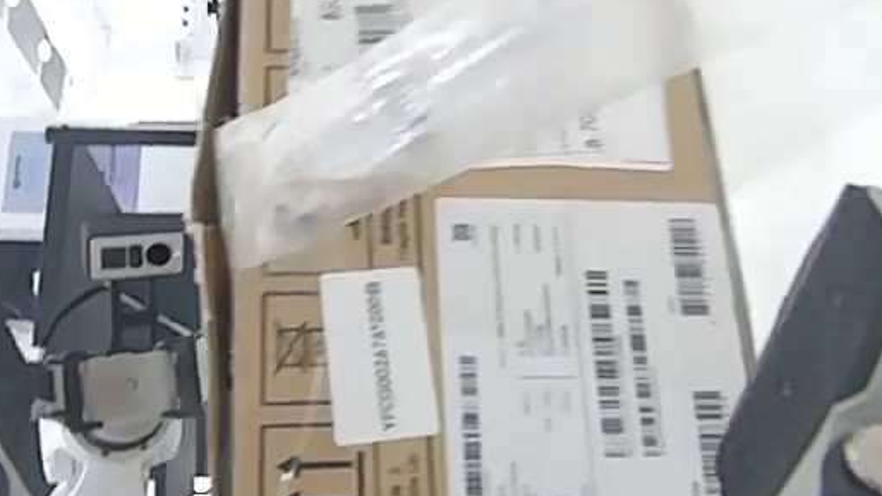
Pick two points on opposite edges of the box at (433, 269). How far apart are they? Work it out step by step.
True span ≈ 16.9 cm
Edge pixels: (204, 284), (730, 251)
Apparent span = sqrt((730 - 204)^2 + (284 - 251)^2) = 527 px
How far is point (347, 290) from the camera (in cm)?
25.1
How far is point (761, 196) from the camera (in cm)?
26.5
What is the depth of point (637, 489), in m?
0.25
